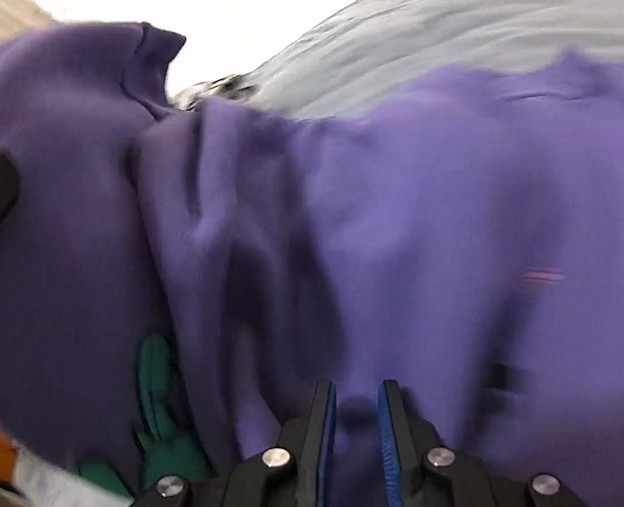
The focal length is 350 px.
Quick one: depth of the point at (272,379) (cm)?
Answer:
Roughly 12.6 centimetres.
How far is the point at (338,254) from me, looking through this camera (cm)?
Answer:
14.0 centimetres.
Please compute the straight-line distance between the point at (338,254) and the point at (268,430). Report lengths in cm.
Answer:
7.3 centimetres
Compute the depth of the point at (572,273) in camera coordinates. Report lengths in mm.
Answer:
About 103 millimetres from the camera.
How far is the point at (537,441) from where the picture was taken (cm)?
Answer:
Somewhere near 8.5 centimetres.
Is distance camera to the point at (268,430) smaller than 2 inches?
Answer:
No
